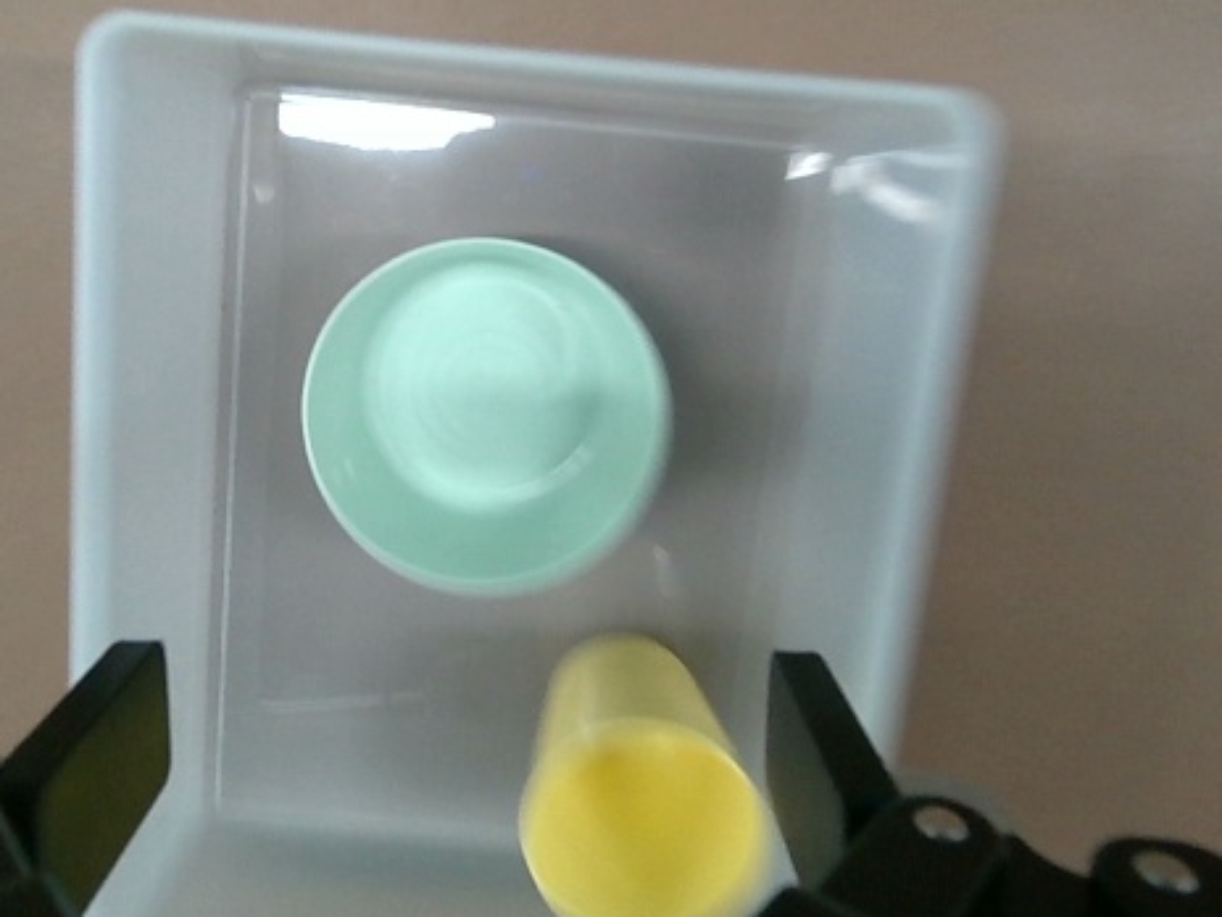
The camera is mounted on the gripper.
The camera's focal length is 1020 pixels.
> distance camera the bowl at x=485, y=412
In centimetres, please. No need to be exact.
I'd say 39 cm.
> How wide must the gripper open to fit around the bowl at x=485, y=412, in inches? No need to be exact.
Somewhere near 5 in.
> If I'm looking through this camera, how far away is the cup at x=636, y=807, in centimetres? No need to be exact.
Roughly 35 cm from the viewpoint.
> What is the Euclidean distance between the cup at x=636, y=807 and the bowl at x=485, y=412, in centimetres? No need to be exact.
It's about 15 cm.
